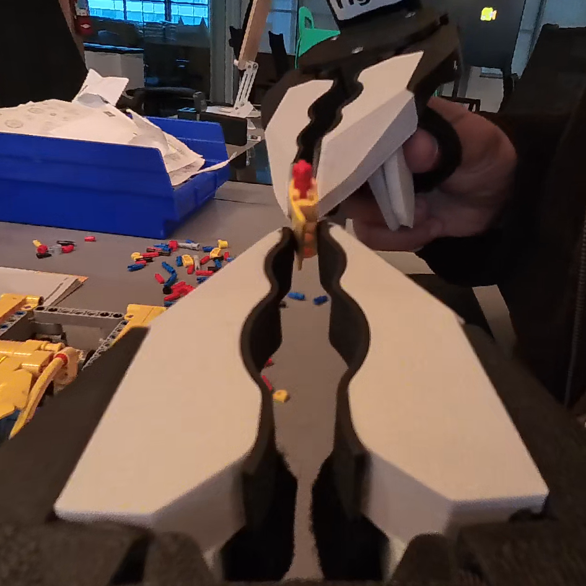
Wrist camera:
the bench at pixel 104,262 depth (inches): 19.4
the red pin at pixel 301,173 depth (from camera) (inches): 5.2
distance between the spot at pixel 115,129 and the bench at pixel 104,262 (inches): 7.4
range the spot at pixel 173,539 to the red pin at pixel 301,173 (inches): 3.7
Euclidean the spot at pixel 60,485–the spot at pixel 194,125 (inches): 26.7
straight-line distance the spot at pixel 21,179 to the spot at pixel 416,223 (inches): 18.2
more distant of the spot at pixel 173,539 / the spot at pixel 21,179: spot at pixel 21,179
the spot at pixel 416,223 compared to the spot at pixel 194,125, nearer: spot at pixel 416,223
